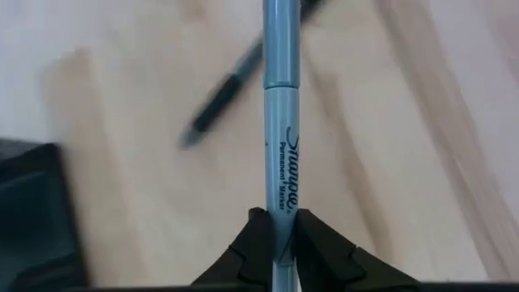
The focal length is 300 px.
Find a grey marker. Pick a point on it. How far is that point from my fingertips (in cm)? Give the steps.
Where the fingertips would meet: at (280, 219), depth ≈ 11.0 cm
Grey marker: at (278, 147), depth ≈ 9.3 cm
Ahead = object depth - fingertip depth = 9.3 - 11.0 = -1.7 cm
Right of the fingertips ≈ -0.2 cm
Down from the fingertips ≈ -2.5 cm
Total distance = √(ahead² + right² + down²) = √((-1.7)² + (-0.2)² + (-2.5)²) = 3.0 cm
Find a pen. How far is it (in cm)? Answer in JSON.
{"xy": [235, 81], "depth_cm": 18.1}
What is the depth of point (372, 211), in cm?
16.3
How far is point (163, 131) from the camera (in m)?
0.20
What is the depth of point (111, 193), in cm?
20.4
